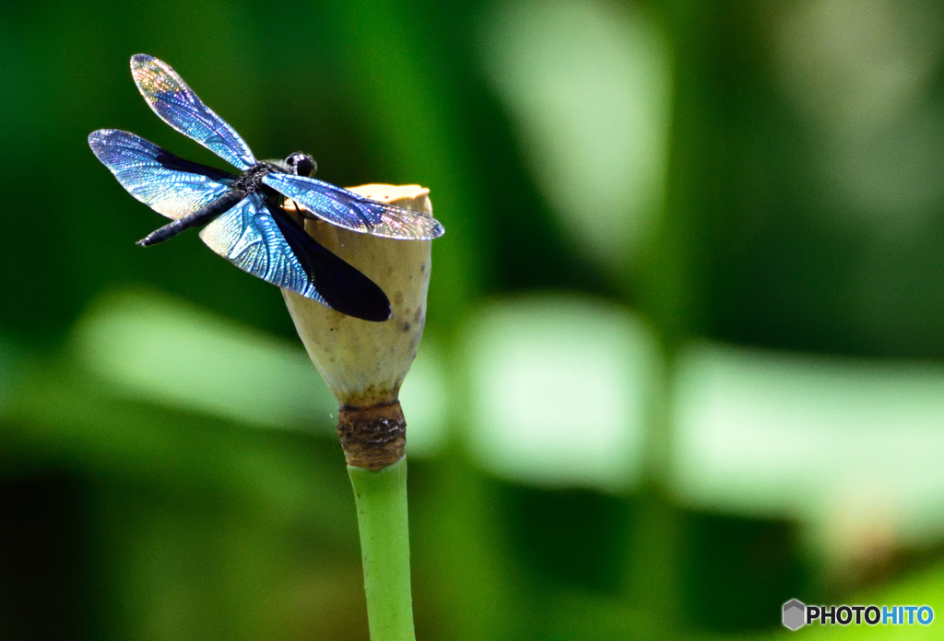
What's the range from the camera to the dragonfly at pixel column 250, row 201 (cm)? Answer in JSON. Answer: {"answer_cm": 28.3}
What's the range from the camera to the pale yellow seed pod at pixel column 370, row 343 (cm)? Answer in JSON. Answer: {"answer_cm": 23.9}
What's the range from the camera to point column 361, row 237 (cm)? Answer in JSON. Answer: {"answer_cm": 23.8}
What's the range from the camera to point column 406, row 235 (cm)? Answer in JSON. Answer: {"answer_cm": 23.6}
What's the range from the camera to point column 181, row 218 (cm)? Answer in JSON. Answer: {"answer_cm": 28.4}
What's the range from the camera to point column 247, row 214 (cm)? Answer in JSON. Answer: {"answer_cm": 27.9}
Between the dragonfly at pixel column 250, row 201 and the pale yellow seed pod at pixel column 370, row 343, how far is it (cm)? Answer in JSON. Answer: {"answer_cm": 6.2}
